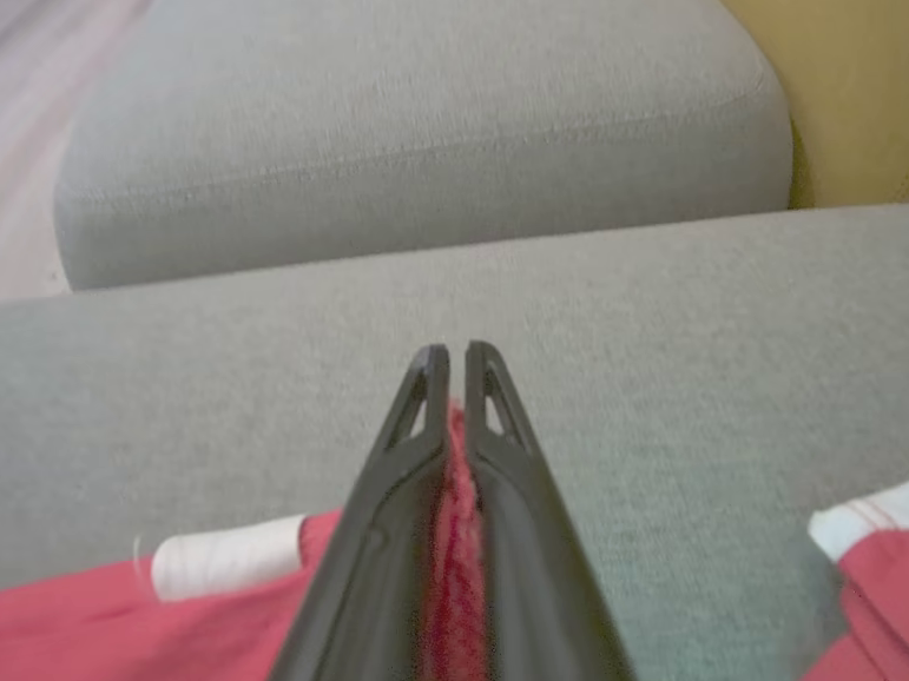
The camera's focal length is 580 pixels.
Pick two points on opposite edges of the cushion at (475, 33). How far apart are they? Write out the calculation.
Real span ≈ 49.2 cm
Endpoints: (104, 76), (720, 6)
Apparent span = √((720 - 104)² + (76 - 6)²) = 620 px
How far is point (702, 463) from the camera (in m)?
0.174
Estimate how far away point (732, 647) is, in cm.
13.9
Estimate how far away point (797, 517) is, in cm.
16.0
